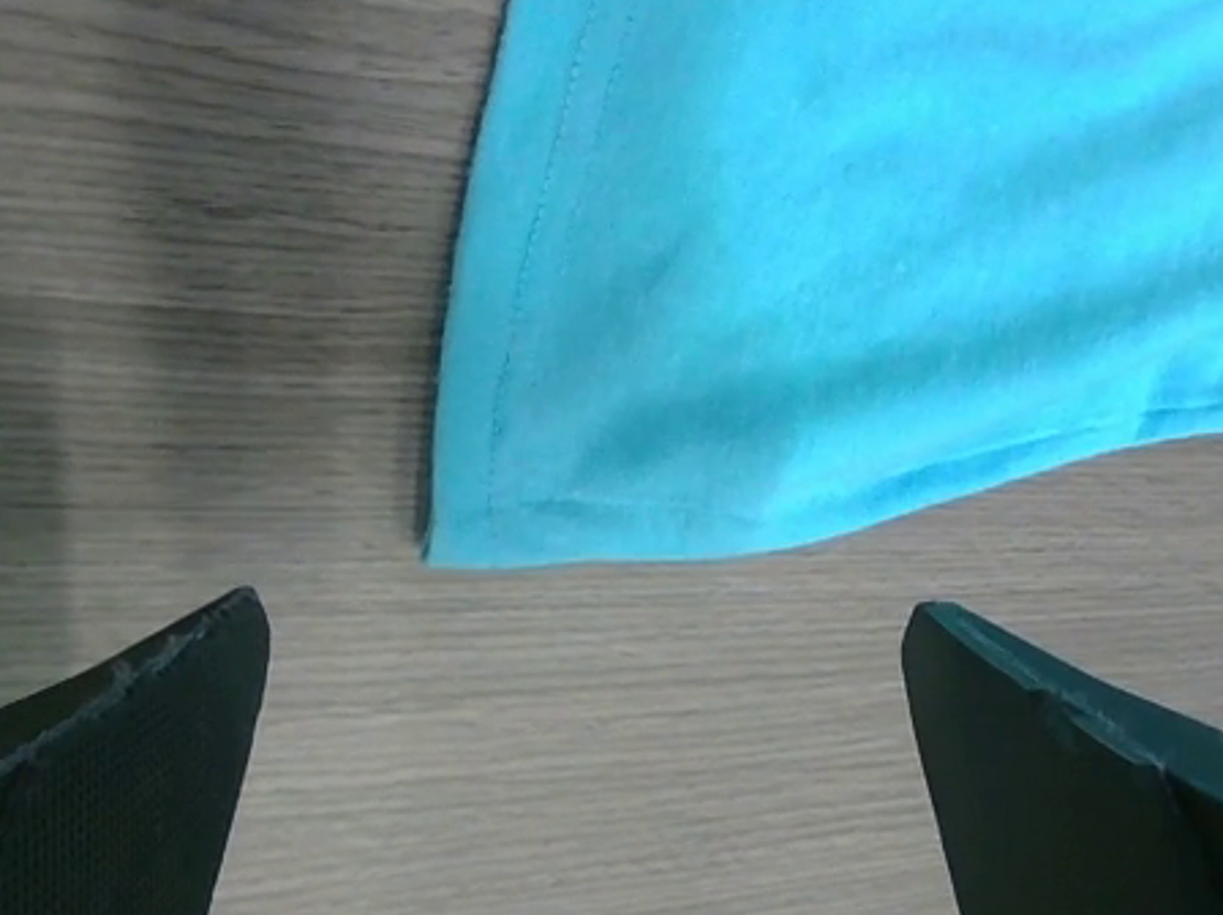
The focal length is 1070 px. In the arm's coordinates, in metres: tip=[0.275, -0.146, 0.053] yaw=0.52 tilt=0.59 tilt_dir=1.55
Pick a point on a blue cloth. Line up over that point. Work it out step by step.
Blue cloth: at (927, 167)
Where the gripper would land: (518, 511)
Error right in the image ≈ 0.073 m
Error up in the image ≈ 0.056 m
Image right, in the arm's axes = (cos(yaw), sin(yaw)) = (cos(0.52), sin(0.52)) = (0.868, 0.497)
Image up, in the arm's axes = (-sin(yaw), cos(yaw)) = (-0.497, 0.868)
Move = error right × image right + error up × image up = 0.073 × (0.868, 0.497) + 0.056 × (-0.497, 0.868) = (0.036, 0.085) m
Target = tip + move = (0.275, -0.146) + (0.036, 0.085) = (0.311, -0.061) m
Length of the move = √(0.036² + 0.085²) = 0.092 m
Lined up before the move (within 0.02 m)? 0.092 ≥ 0.02, so no
